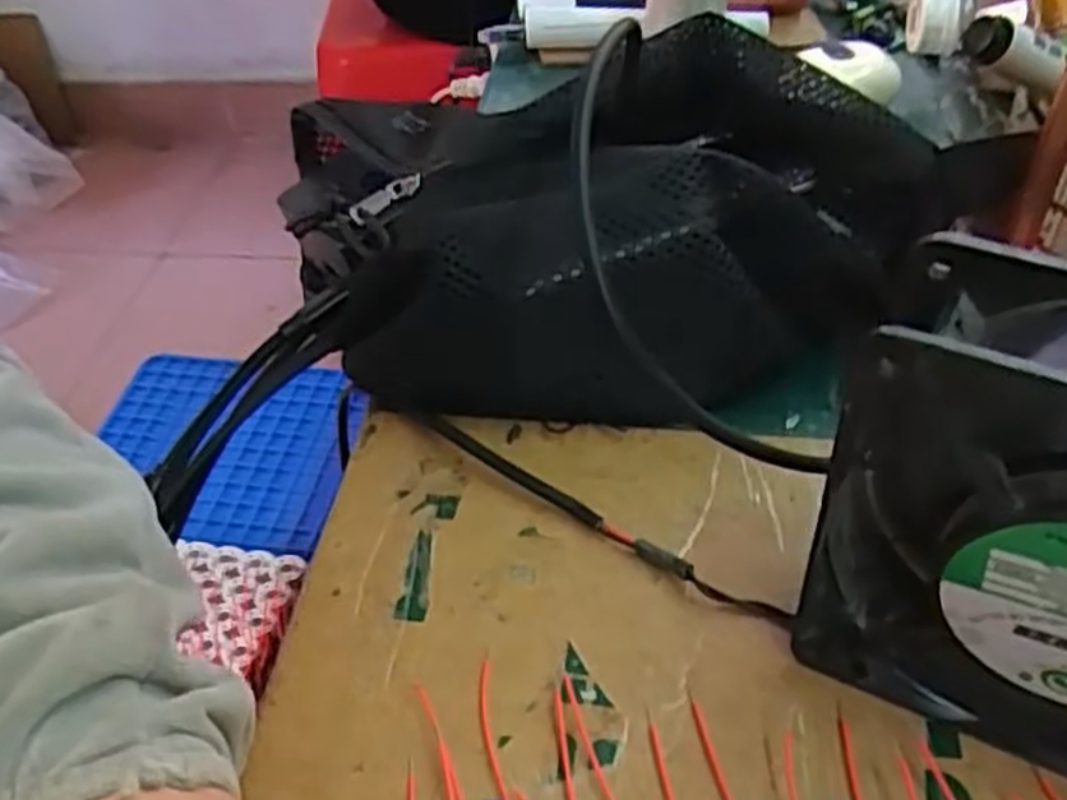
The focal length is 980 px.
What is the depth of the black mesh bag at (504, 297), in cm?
35.8
